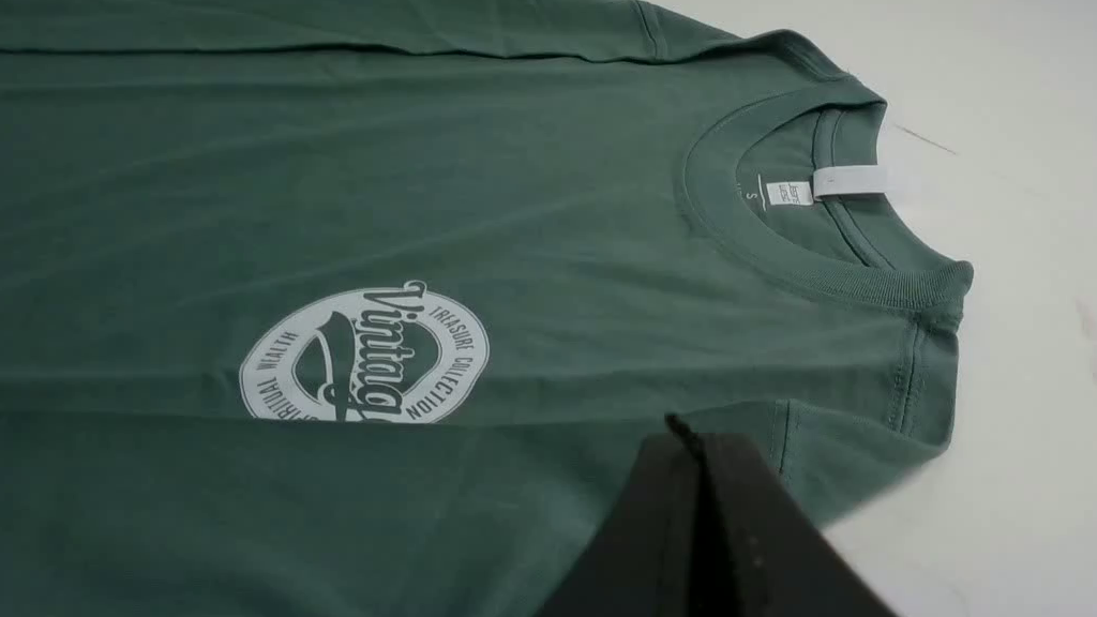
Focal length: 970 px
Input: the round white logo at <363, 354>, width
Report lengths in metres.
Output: 0.079
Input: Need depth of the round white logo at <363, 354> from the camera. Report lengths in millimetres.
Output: 332
